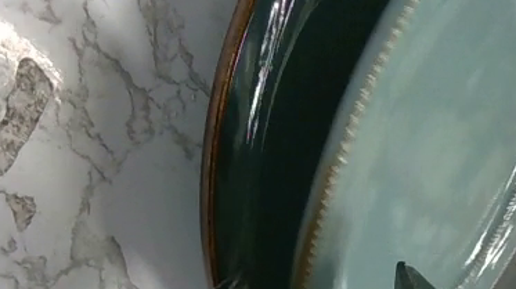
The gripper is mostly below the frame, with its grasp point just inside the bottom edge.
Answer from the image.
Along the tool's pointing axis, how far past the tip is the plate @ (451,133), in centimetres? 7.7 centimetres
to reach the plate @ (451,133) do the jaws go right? yes
